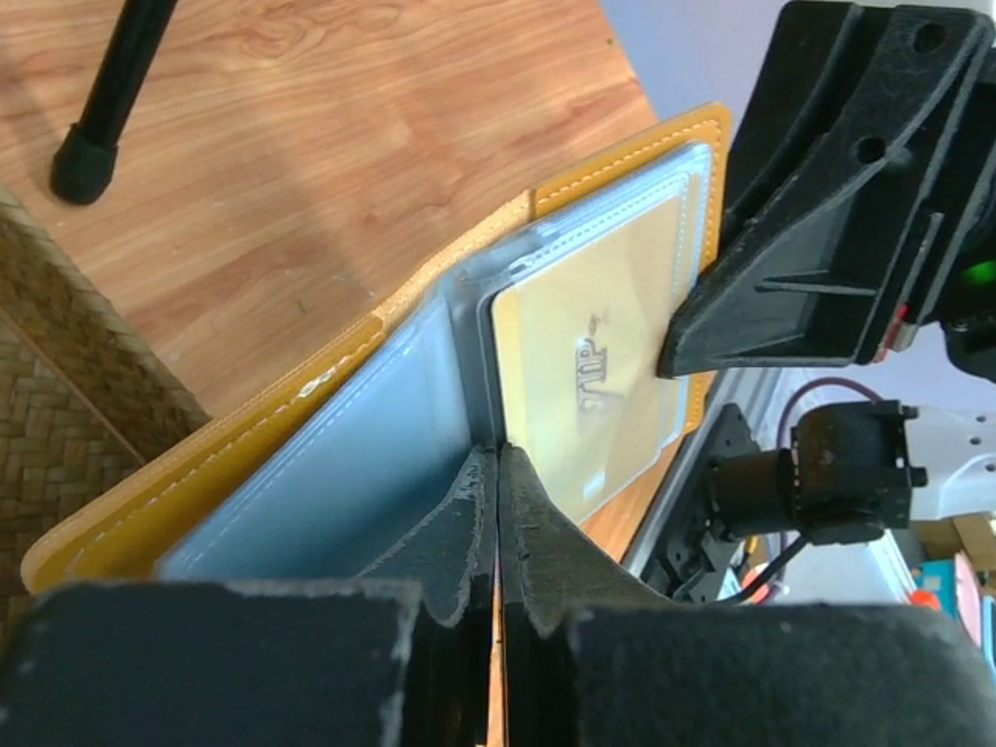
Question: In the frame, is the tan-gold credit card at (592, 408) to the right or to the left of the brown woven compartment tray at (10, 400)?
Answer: right

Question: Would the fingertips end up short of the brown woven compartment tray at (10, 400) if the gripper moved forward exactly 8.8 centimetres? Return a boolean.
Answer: false

